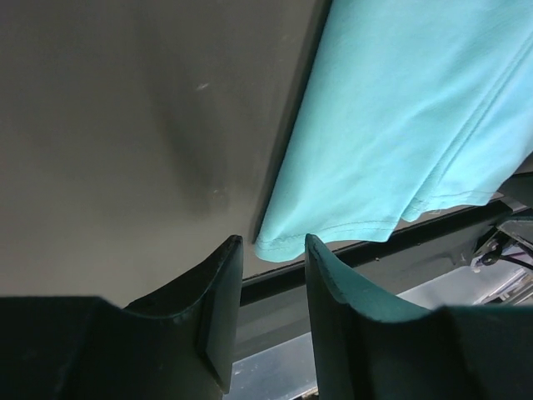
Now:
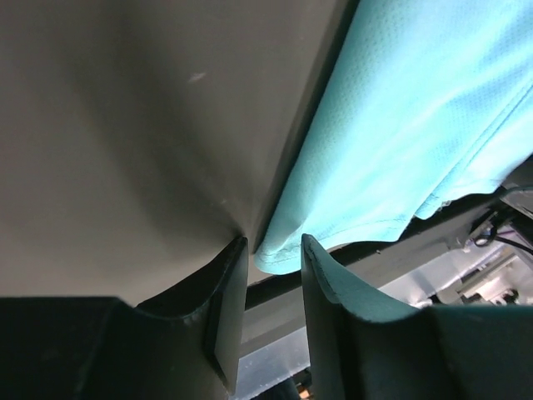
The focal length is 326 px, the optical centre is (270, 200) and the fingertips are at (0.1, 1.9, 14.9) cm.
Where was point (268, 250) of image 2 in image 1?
[264, 237]
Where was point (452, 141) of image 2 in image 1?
[426, 148]
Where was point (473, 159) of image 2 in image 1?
[449, 166]
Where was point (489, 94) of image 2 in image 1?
[452, 108]
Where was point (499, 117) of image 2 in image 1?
[466, 128]
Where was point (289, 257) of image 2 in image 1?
[283, 246]
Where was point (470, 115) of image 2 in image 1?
[438, 125]
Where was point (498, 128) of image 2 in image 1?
[468, 139]
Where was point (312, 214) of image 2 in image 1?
[303, 208]
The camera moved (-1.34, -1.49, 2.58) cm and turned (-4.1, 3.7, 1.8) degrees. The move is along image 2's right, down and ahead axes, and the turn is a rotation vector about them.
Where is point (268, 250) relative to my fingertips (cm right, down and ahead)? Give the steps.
Same point in image 1: (264, 237)
Lens distortion: small
Corrected for the turn = (264, 237) rotated by (4.1, -3.7, -1.8) degrees = (244, 214)
Parallax in y = 214 − 250 = -36 px
Pixels from centre = 214 − 200 = 14 px
Depth = (focal length × move down − pixels from centre × move ahead) / parallax = (326 × (-1.49) − 14 × 2.58) / (-36) = (-485.74 − 36.12) / (-36) = -521.86 / (-36) = 14.5 cm
Right of the camera = (x − centre x) × depth / focal length = (268 − 270) × 14.5 / 326 = -0.1 cm
Down from the camera = (y − centre y) × depth / focal length = (250 − 200) × 14.5 / 326 = 2.2 cm
Offset = (right, down, depth) − fingertips = (-0.1, 2.2, 14.5) − (0.1, 1.9, 14.9) = (-0.2, 0.3, -0.4) cm
Between the fingers? yes
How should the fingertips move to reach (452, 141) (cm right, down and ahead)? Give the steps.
Same point in image 1: (426, 148)
Lens distortion: small
Corrected for the turn = (426, 148) rotated by (4.1, -3.7, -1.8) degrees = (401, 121)
Parallax in x = 401 − 452 = -51 px
Pixels from centre = 401 − 270 = 131 px
Depth = (focal length × move right − pixels from centre × move ahead) / parallax = (326 × (-1.34) − 131 × 2.58) / (-51) = (-436.84 − 337.98) / (-51) = -774.82 / (-51) = 15.2 cm
Right of the camera = (x − centre x) × depth / focal length = (452 − 270) × 15.2 / 326 = 8.5 cm
Down from the camera = (y − centre y) × depth / focal length = (141 − 200) × 15.2 / 326 = -2.8 cm
Offset = (right, down, depth) − fingertips = (8.5, -2.8, 15.2) − (0.1, 1.9, 14.9) = (8.4, -4.7, 0.3) cm
Between the fingers? no
